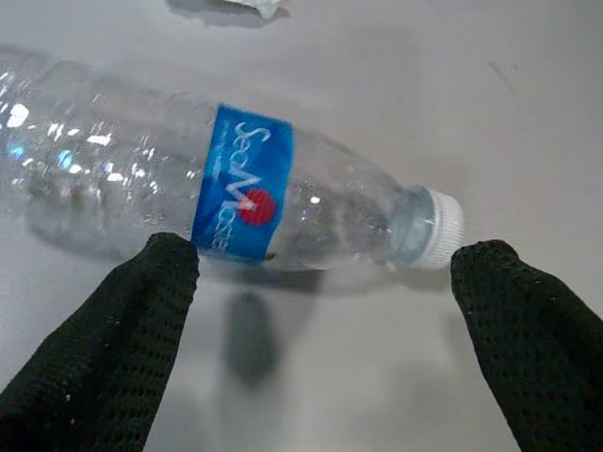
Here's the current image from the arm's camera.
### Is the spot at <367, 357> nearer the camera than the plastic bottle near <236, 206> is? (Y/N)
N

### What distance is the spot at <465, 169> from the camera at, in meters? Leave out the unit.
0.206

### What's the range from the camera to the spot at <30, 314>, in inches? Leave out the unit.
4.7

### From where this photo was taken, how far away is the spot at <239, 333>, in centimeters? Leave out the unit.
13.6

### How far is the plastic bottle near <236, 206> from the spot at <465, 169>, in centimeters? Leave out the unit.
14.2

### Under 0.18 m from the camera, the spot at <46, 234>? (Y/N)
Y

